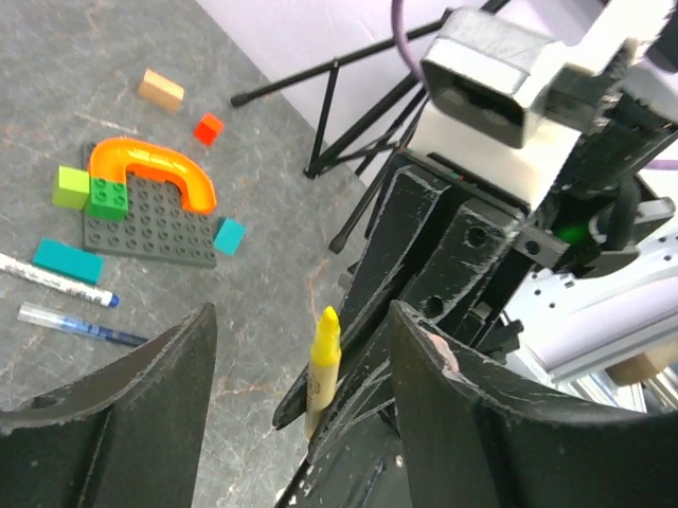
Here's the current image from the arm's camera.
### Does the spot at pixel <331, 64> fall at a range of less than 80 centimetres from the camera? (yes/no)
yes

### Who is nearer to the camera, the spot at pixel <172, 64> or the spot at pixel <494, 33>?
the spot at pixel <494, 33>

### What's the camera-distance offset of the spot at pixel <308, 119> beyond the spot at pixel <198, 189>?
32 centimetres

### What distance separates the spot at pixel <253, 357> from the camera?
43 centimetres

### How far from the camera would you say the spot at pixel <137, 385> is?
8 centimetres

